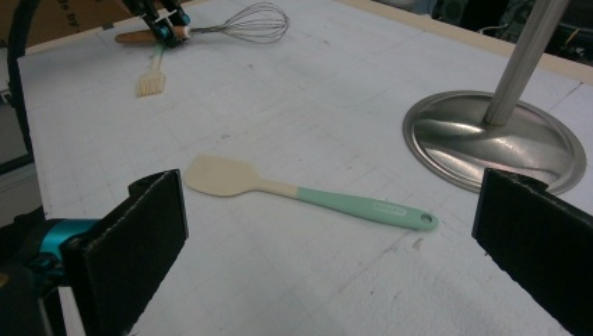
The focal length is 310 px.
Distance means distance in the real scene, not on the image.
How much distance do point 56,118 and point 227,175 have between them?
0.24 metres

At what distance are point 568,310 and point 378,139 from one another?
0.755 feet

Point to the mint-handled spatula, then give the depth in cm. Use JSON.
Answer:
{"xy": [308, 191], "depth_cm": 24.3}

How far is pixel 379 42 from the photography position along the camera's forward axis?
1.406ft

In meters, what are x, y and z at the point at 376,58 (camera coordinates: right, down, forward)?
(0.105, -0.143, 0.397)

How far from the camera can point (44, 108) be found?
0.37 meters

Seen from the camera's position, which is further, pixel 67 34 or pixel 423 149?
pixel 67 34

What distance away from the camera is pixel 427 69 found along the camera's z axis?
1.210ft

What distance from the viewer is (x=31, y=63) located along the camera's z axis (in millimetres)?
464

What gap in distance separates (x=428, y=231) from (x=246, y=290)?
0.431 ft

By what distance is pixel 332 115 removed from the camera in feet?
1.04

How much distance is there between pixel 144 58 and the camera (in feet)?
1.47

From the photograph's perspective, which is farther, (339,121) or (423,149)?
(339,121)

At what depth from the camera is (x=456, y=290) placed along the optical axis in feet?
0.61

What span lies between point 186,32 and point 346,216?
0.39 meters

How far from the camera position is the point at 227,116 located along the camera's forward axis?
1.080 feet

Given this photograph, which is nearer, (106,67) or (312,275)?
(312,275)

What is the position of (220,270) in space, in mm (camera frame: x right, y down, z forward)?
(-52, 70, 205)
